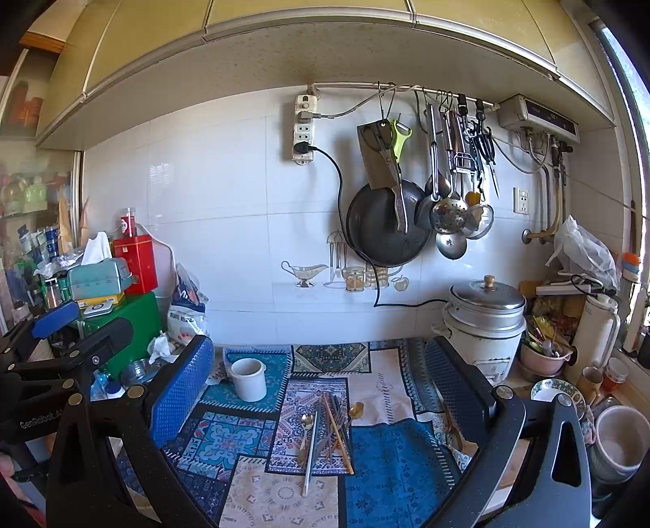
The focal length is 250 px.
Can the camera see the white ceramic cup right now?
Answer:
Yep.
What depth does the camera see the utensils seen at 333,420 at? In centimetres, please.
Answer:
About 50.3 centimeters.
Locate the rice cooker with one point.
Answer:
486,325
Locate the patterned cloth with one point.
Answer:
389,466
